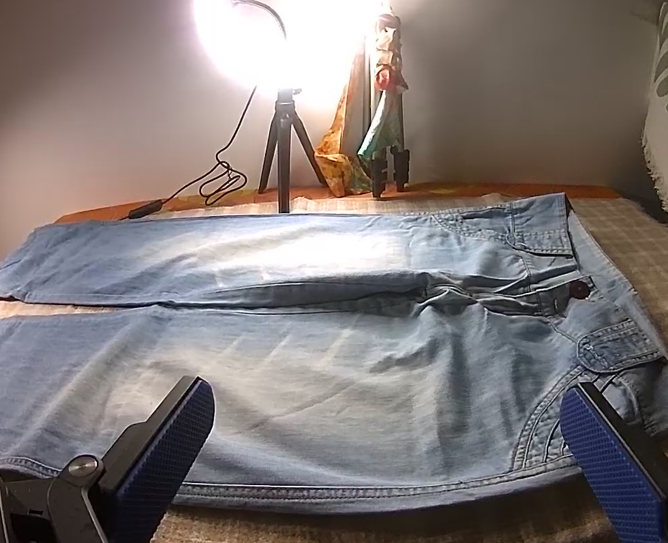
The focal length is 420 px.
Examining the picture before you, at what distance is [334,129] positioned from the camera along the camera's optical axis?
686 millimetres

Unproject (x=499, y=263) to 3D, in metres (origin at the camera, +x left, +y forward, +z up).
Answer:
(-0.186, 0.447, 0.009)

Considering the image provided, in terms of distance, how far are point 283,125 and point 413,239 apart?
0.281 m

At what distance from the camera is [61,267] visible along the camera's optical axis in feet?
1.788

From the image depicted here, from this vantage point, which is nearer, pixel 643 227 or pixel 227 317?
pixel 227 317

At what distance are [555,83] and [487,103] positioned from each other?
0.466 feet

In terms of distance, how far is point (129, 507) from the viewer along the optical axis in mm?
70

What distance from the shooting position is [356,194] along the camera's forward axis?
0.713m

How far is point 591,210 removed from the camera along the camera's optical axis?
0.615 metres

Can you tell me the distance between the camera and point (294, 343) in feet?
1.255

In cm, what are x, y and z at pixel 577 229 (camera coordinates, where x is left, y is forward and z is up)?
(-32.2, 48.8, 5.5)

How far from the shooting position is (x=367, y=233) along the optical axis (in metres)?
0.578

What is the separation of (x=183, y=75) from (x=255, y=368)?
54.4cm

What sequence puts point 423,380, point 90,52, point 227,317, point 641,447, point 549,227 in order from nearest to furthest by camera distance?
1. point 641,447
2. point 423,380
3. point 227,317
4. point 549,227
5. point 90,52

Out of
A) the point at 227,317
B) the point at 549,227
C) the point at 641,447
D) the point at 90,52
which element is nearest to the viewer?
the point at 641,447

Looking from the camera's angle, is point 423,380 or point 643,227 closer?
point 423,380

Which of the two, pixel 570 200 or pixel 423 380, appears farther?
pixel 570 200

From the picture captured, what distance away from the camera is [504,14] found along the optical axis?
0.573m

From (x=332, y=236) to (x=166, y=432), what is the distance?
0.489m

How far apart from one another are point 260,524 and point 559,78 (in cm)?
79.3

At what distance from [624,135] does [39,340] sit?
103.3 centimetres

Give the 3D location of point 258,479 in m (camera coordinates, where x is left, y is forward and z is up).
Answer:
(0.053, 0.252, -0.139)

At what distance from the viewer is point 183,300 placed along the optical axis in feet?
1.469
